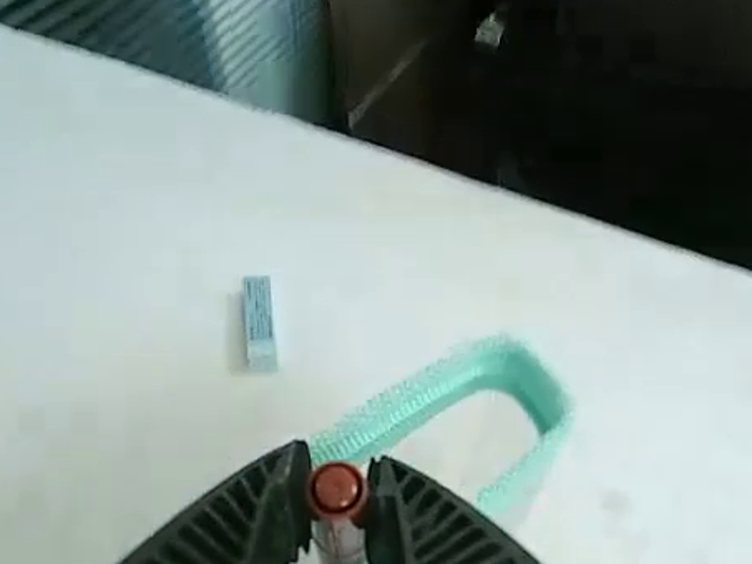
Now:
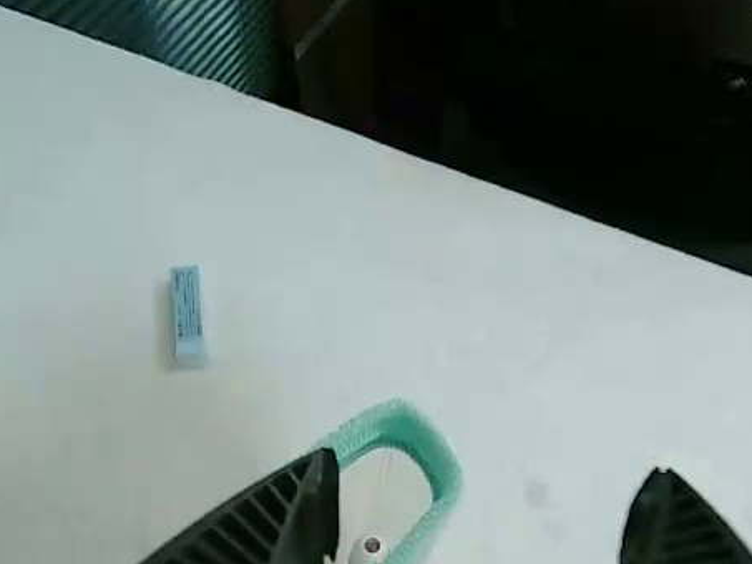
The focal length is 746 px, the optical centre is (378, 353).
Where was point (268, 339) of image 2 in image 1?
[337, 345]
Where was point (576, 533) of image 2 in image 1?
[658, 545]
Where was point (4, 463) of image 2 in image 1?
[75, 456]
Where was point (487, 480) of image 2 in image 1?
[561, 488]
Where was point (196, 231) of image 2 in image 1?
[269, 245]
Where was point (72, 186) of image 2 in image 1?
[152, 204]
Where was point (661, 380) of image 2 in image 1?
[741, 395]
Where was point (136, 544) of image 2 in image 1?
hidden
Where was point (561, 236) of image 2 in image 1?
[631, 255]
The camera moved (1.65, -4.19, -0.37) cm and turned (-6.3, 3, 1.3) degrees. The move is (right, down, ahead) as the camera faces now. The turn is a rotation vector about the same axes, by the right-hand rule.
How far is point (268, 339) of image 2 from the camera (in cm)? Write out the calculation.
Same point in image 1: (337, 345)
Lens distortion: small
Without the rotation = (337, 345) rotated by (6.3, -3, -1.3) degrees = (296, 264)
Parallax in y = 264 - 339 = -75 px
Pixels from centre = 264 - 353 = -89 px
Depth = (focal length × move down - pixels from centre × move ahead) / parallax = (746 × (-4.19) - (-89) × (-0.37)) / (-75) = (-3125.74 - 32.93) / (-75) = -3158.67 / (-75) = 42.1 cm
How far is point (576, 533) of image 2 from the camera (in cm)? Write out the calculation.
Same point in image 1: (658, 545)
Lens distortion: small
Without the rotation = (658, 545) rotated by (6.3, -3, -1.3) degrees = (612, 451)
Parallax in y = 451 - 533 = -82 px
Pixels from centre = 451 - 353 = 98 px
Depth = (focal length × move down - pixels from centre × move ahead) / parallax = (746 × (-4.19) - 98 × (-0.37)) / (-82) = (-3125.74 - (-36.26)) / (-82) = -3089.48 / (-82) = 37.7 cm
